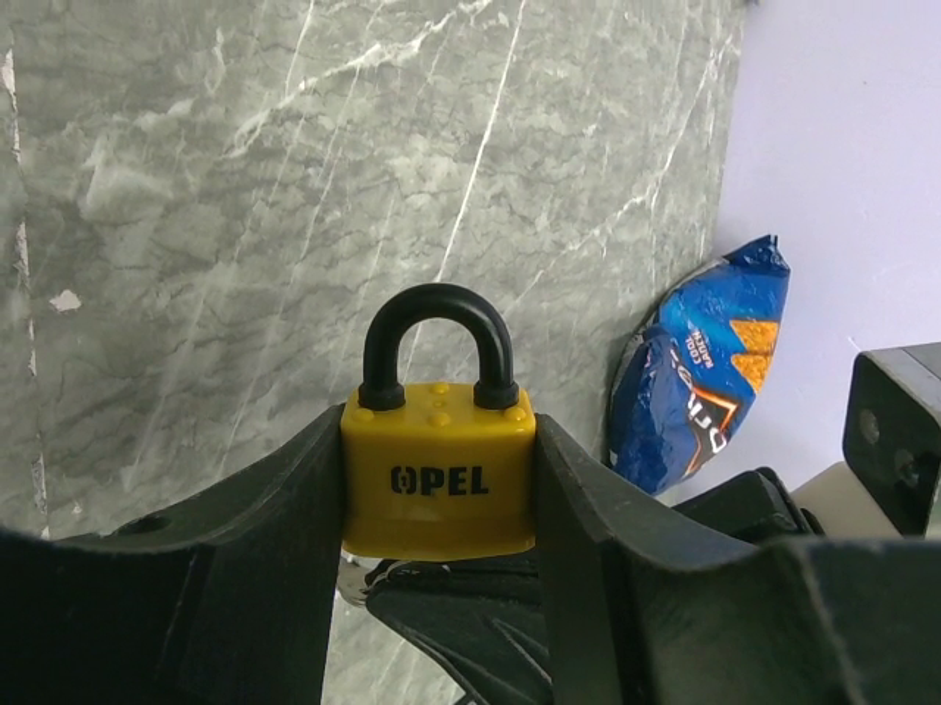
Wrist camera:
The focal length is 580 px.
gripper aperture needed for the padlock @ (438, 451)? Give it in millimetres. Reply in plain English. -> The width across the padlock @ (438, 451) works out to 42 mm.
